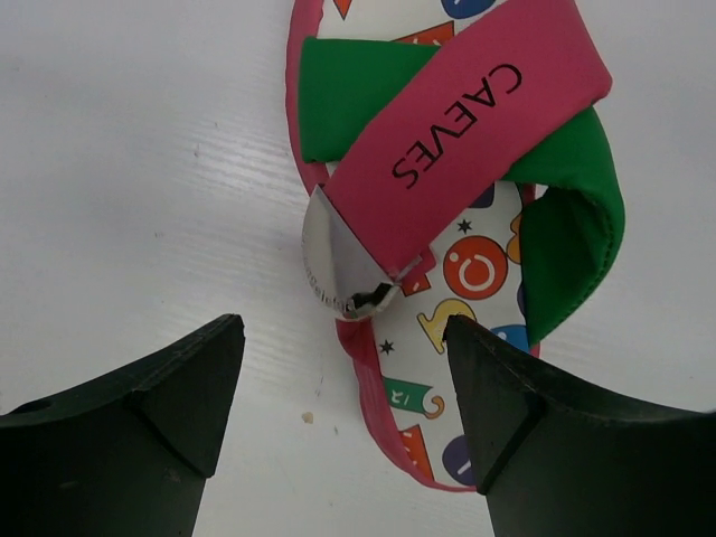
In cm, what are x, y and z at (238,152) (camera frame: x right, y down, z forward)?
(-5.8, -5.8, 20.7)

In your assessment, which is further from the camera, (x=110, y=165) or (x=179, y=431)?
(x=110, y=165)

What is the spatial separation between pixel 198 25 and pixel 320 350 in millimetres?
164

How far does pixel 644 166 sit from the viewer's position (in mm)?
204

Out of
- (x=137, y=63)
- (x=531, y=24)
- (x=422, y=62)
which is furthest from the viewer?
(x=137, y=63)

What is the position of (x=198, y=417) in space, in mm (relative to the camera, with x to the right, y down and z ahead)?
(-41, 36, 110)

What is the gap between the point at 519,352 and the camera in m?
0.104

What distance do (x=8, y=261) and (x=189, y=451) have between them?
185mm

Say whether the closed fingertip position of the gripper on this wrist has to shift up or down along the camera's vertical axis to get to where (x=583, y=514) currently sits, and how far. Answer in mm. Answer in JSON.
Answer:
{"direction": "down", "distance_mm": 20}

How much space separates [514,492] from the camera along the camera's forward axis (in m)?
0.087

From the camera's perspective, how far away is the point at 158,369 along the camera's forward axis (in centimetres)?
9.5

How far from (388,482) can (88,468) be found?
197mm

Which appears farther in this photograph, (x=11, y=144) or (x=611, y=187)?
(x=11, y=144)

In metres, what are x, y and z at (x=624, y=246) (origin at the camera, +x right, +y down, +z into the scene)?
(0.128, -0.014, 0.211)

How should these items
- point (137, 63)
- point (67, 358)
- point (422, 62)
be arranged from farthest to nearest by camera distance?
point (67, 358), point (137, 63), point (422, 62)

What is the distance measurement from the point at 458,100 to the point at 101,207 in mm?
179

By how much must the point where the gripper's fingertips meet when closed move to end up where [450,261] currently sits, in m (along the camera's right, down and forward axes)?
(0.043, -0.022, 0.032)

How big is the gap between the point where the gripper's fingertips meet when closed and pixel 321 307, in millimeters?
72

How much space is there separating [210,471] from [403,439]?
0.312ft

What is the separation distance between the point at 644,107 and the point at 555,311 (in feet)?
0.364

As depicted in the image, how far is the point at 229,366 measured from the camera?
13.7cm

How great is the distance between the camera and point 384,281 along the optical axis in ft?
0.455

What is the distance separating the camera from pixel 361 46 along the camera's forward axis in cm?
15.7

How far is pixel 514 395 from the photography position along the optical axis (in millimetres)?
86

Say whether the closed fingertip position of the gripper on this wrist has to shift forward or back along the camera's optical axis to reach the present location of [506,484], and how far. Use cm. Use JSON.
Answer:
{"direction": "back", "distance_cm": 5.8}

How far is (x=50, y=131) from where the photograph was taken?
0.680 feet

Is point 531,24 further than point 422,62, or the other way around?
point 422,62
